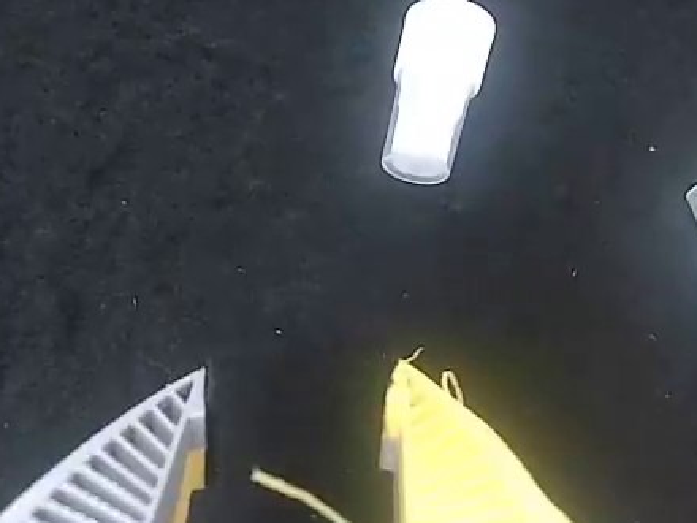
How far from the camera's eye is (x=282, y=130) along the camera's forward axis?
18.8cm

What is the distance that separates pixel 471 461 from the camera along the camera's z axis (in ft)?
0.362

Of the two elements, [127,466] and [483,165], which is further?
[483,165]

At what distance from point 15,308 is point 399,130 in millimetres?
105

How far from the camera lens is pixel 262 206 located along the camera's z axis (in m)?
0.181

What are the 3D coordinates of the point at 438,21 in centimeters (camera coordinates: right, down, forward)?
(2.3, -6.1, 19.1)

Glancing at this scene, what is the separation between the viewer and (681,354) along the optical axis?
19.6 centimetres

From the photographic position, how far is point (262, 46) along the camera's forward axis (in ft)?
0.636

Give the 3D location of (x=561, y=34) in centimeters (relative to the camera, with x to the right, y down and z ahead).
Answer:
(6.1, -6.5, 21.7)

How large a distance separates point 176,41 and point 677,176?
5.60 inches

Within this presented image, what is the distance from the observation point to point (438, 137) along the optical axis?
0.189m

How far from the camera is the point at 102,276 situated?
16.7 centimetres

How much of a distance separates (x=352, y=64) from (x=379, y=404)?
92 millimetres

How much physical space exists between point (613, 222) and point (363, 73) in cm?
7.9

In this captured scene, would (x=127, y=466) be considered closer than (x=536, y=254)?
Yes

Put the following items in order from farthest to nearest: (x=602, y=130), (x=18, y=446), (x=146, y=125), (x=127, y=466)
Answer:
(x=602, y=130) → (x=146, y=125) → (x=18, y=446) → (x=127, y=466)

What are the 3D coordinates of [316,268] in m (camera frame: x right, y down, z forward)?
(-0.008, 0.002, 0.180)

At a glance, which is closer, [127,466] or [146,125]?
[127,466]

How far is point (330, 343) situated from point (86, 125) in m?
0.081

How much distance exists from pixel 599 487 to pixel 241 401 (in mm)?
91

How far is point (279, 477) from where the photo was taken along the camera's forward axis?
0.538 feet

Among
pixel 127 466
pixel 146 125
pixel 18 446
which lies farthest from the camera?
pixel 146 125

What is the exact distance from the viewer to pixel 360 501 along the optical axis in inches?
6.57
